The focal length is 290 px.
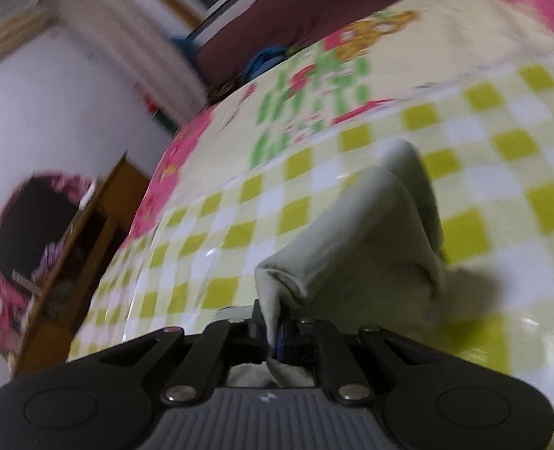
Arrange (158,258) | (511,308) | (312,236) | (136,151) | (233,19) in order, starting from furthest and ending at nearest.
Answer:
(136,151)
(233,19)
(158,258)
(511,308)
(312,236)

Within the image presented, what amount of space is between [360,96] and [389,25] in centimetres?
36.3

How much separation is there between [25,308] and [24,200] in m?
0.629

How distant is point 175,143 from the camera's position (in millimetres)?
1257

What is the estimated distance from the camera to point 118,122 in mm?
2000

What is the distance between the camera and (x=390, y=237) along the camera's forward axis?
0.137 m

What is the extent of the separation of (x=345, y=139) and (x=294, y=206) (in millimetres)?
137

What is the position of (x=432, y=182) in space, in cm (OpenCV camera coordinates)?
(17.7, -5.0, 30.2)

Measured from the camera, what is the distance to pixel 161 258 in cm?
57.9

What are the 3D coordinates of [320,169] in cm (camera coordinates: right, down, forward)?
(6.8, -8.6, 44.6)

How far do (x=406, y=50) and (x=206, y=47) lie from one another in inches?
74.28

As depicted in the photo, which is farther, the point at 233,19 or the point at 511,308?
the point at 233,19

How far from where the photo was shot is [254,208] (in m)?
0.515

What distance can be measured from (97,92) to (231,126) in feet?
5.826

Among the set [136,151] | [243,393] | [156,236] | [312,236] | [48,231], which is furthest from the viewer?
[136,151]

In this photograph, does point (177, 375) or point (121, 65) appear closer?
point (177, 375)

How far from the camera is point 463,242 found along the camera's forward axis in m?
0.238

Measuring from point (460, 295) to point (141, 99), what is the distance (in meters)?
2.653

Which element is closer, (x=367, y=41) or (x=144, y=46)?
(x=367, y=41)

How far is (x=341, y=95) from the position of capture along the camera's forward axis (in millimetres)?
538

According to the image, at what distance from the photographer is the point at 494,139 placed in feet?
0.921

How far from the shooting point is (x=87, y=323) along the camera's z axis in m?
0.749

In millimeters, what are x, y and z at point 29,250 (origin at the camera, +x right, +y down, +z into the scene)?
(-1331, 121, 1172)
